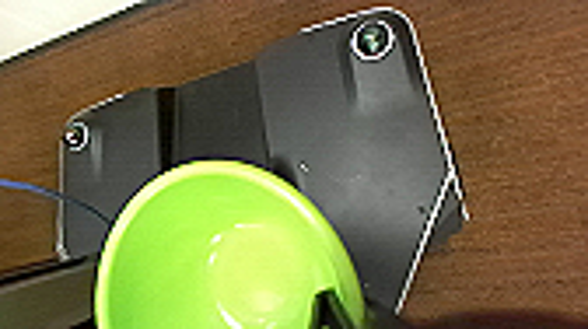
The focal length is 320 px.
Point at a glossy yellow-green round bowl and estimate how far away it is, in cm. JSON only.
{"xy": [222, 253], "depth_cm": 17.1}
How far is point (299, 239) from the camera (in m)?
0.155
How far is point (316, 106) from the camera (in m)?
0.441
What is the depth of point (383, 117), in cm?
41.0
